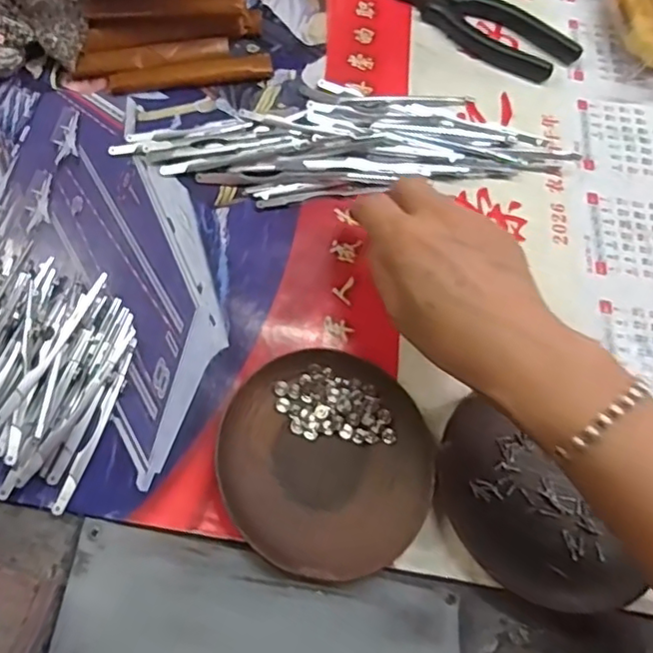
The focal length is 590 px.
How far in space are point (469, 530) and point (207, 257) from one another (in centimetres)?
21.9

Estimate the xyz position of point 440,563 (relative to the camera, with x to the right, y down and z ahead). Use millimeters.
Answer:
(55, 122, 353)

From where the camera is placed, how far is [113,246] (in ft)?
1.238

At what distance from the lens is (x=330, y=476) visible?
0.350 m

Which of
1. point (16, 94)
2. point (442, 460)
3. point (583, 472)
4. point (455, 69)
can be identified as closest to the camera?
point (583, 472)

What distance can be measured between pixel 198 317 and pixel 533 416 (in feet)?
0.637

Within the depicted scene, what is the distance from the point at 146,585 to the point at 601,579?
0.232 m

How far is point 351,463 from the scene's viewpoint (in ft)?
1.160

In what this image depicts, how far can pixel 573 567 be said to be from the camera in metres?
0.355

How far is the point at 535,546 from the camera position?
0.357m

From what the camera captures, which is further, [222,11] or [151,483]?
[222,11]

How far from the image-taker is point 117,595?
0.312 m

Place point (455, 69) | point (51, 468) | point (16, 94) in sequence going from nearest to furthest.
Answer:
point (51, 468) → point (16, 94) → point (455, 69)

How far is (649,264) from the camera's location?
1.439 ft

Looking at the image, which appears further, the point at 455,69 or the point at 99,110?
the point at 455,69

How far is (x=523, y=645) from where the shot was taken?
349 millimetres

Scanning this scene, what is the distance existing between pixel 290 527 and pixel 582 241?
273 millimetres

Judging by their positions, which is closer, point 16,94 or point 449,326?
point 449,326

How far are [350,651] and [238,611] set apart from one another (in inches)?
2.28

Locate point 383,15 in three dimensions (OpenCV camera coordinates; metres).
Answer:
(0.045, -0.260, 0.477)

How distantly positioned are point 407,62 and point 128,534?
1.283 feet

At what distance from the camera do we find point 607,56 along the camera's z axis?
0.498m

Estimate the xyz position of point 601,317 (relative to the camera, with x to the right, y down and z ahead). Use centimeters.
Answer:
(17.0, -1.1, 42.1)
